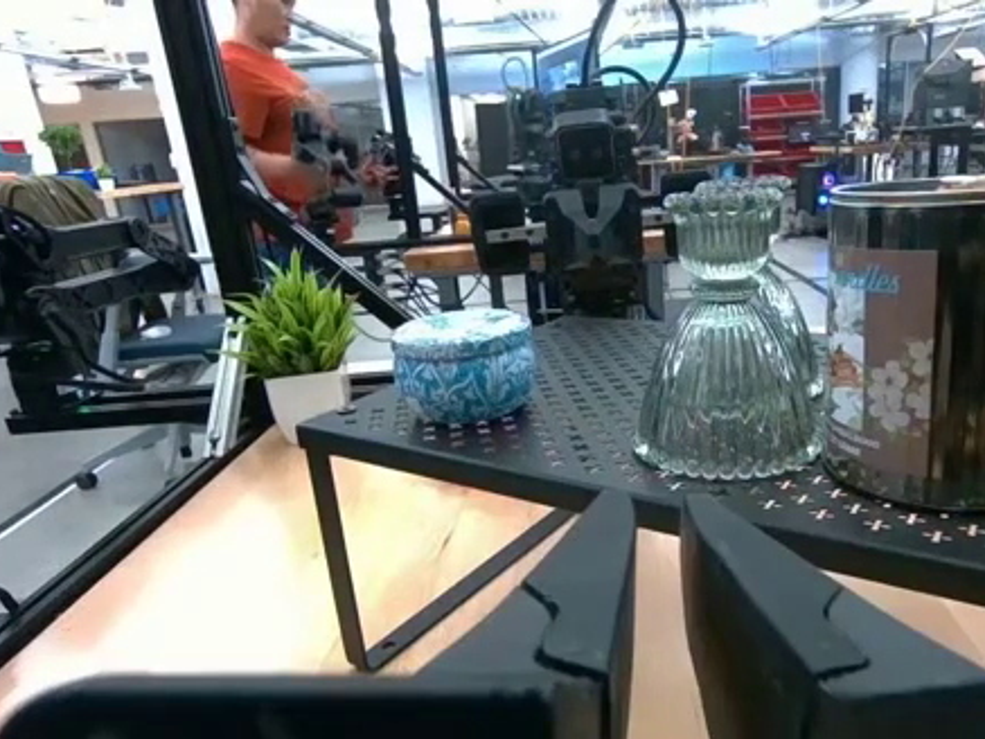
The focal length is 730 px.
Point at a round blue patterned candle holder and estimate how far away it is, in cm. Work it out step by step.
Location: (465, 357)
Edges: (394, 371), (532, 362)
Size in pixels = √((532 − 394)² + (371 − 362)²) = 138 px
Real size ≈ 5.8 cm
Depth = focal length × real size ÷ size in pixels = 730 × 5.8 ÷ 138 = 30.7 cm
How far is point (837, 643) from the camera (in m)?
0.063
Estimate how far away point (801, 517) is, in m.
0.217
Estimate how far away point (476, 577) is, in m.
0.450
